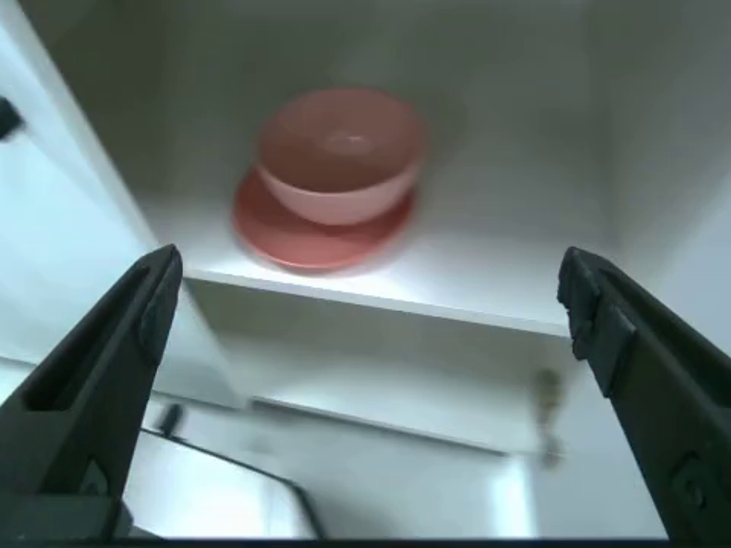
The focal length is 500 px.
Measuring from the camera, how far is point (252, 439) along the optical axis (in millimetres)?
733

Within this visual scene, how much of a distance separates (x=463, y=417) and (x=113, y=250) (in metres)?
0.44

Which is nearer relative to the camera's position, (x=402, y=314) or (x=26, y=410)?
(x=26, y=410)

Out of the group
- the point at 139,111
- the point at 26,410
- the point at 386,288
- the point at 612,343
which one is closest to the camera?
the point at 26,410

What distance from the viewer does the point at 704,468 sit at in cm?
7.6

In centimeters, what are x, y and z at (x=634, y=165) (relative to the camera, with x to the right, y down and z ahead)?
(20.6, -8.4, 38.8)

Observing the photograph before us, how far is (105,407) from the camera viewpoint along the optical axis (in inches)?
3.10

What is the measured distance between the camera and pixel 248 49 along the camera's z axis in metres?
0.57

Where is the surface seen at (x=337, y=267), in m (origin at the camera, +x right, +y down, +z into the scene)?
(-0.024, -0.005, 0.403)

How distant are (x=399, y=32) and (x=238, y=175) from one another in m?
0.26

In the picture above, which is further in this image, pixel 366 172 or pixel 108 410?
pixel 366 172

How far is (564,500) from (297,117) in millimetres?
434

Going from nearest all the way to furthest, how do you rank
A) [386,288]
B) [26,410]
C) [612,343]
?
[26,410] < [612,343] < [386,288]

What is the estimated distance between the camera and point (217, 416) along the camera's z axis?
0.76 meters

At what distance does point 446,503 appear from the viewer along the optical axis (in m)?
0.67

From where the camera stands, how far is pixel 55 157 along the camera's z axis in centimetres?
30.8

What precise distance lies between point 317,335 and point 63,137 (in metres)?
0.44

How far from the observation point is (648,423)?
0.302 ft

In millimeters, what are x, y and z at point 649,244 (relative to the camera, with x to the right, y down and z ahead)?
(193, -20, 344)

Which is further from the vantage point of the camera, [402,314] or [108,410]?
[402,314]

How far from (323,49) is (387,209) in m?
0.27

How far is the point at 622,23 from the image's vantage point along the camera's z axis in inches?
18.24

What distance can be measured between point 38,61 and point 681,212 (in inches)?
15.11
